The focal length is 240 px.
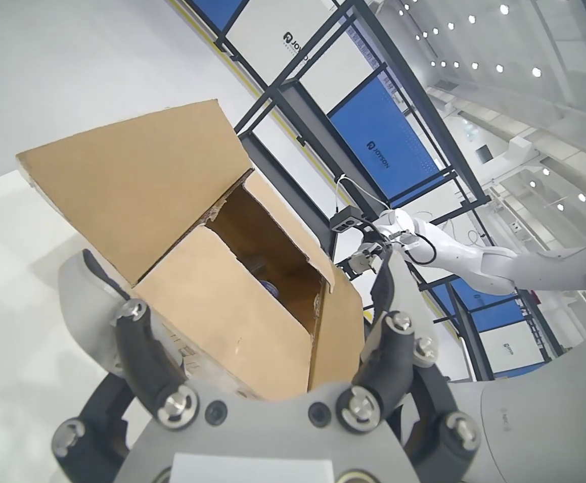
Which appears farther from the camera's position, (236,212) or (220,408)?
(236,212)

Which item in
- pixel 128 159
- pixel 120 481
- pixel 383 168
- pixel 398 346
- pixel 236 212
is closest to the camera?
pixel 120 481

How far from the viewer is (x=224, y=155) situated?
0.347m

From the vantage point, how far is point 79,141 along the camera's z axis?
6.61 inches

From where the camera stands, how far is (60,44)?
3.560ft

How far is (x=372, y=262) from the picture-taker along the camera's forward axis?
52.8 cm

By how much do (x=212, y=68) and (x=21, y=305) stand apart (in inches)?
107.17

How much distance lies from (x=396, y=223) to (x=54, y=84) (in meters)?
1.612

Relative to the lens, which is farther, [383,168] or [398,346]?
[383,168]

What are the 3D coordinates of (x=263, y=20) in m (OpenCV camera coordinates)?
(-0.293, -2.252, 2.351)

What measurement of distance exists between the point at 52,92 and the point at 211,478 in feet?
5.343

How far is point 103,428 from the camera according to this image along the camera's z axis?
0.065m

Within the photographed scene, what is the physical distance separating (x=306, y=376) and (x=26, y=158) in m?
0.336

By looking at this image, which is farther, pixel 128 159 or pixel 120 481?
pixel 128 159

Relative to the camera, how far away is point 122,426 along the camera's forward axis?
7.2 centimetres

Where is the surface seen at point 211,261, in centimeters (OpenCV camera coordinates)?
(-9.0, 2.3, 26.0)

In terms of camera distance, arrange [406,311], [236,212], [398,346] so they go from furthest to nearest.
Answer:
1. [236,212]
2. [406,311]
3. [398,346]

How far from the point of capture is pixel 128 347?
6.5cm

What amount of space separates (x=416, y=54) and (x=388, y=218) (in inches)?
240.48

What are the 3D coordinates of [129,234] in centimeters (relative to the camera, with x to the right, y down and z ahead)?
(-13.8, -0.6, 19.0)

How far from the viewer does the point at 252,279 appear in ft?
0.977

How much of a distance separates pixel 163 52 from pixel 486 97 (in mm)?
5877

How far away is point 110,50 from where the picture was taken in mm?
1354
